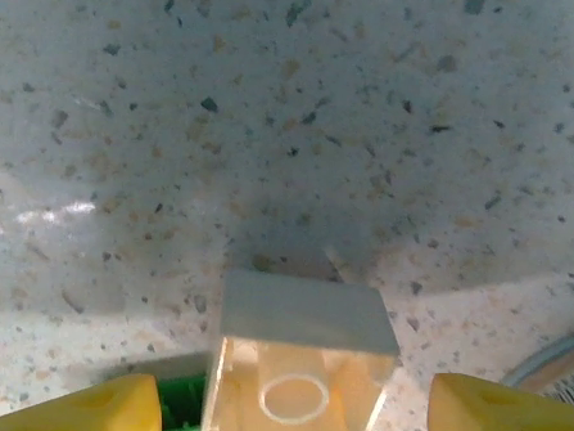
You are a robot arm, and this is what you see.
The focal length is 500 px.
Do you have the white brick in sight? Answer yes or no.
Yes.
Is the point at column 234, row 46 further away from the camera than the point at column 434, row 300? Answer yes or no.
No.
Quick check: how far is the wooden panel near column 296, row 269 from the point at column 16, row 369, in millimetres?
Not in this picture.
